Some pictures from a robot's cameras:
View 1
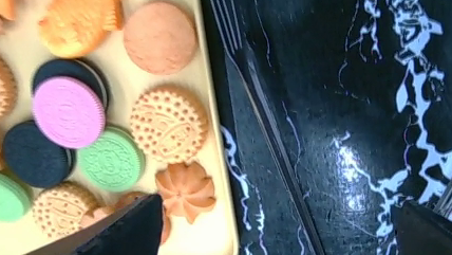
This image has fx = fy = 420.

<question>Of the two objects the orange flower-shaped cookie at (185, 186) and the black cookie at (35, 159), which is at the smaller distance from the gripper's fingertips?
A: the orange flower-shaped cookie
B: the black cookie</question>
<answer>A</answer>
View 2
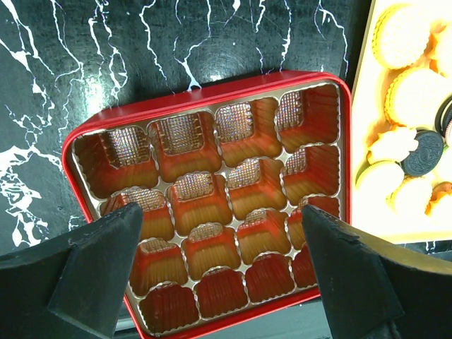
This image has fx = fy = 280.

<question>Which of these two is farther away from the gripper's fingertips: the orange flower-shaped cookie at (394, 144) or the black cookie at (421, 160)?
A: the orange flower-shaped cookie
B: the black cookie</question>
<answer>B</answer>
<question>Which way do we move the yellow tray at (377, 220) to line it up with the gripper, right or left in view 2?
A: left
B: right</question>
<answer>A</answer>
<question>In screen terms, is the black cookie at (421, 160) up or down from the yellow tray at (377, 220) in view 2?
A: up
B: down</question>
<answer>A</answer>
